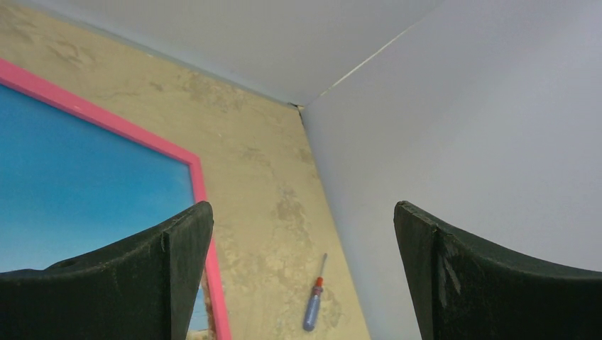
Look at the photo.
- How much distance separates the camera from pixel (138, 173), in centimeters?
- 38.8 centimeters
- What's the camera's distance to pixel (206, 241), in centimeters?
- 13.8 centimeters
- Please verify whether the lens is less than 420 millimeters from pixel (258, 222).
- no
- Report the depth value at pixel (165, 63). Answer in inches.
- 22.4 inches
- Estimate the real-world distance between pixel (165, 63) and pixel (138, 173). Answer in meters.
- 0.279 meters
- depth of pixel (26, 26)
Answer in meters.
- 0.413 meters
